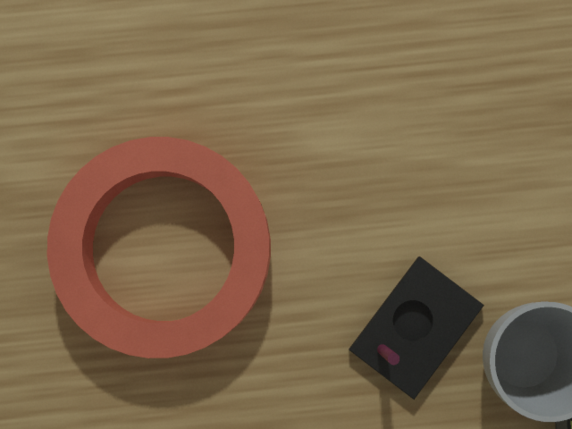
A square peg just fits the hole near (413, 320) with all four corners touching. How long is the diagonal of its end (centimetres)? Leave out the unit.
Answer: 2.1
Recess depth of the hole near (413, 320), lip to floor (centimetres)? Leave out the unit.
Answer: 0.6
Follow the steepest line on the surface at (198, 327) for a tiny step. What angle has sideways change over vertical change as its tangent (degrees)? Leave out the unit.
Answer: 90
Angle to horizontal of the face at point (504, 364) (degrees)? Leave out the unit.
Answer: 0
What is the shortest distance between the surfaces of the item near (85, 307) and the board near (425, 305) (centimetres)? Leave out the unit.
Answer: 5.4
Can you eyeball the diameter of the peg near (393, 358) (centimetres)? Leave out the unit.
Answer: 0.5
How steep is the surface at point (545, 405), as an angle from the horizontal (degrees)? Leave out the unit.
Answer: 82
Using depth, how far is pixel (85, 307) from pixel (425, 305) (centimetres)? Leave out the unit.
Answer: 17.2
